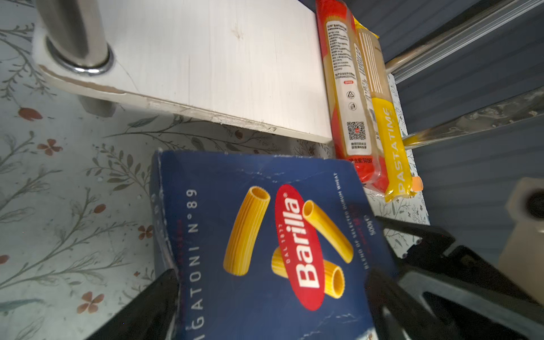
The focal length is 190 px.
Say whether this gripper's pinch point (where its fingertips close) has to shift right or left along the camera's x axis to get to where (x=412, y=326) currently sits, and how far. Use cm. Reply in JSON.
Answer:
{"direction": "right", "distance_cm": 4.9}

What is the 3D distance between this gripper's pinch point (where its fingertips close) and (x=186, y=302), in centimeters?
4.6

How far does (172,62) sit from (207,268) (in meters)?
0.145

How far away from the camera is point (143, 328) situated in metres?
0.069

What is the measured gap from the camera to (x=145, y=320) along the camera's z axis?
0.229ft

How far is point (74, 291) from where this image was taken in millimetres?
139

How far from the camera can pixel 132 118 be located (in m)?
0.183

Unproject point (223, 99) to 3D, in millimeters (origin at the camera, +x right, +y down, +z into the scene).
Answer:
(-44, -59, 170)

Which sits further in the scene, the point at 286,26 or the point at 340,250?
the point at 286,26

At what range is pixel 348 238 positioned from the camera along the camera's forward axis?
0.565 feet

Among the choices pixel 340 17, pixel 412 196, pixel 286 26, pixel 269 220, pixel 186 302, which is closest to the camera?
pixel 186 302

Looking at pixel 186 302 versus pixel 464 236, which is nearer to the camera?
pixel 186 302

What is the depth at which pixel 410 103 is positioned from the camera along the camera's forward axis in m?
0.681

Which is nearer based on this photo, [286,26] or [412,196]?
[286,26]

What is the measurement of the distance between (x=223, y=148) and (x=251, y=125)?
0.058 metres

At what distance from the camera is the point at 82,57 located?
0.110 meters

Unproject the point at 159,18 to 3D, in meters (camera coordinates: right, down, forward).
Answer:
(-0.090, -0.113, 0.152)

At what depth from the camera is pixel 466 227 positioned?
0.554m

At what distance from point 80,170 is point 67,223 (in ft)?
0.129

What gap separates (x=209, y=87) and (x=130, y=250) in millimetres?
146

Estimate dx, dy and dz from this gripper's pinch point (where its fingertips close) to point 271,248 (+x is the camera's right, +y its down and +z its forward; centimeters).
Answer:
(0.0, 0.1, 4.2)

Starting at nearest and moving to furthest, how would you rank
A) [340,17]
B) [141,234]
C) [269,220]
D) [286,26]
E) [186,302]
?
[186,302]
[269,220]
[141,234]
[286,26]
[340,17]

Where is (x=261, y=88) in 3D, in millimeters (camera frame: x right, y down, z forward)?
(-12, -80, 200)

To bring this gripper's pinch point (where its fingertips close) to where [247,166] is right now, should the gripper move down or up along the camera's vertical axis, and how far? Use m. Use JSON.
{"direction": "up", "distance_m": 0.053}

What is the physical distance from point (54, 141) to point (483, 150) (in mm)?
848

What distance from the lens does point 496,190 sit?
0.510 metres

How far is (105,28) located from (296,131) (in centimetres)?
17.3
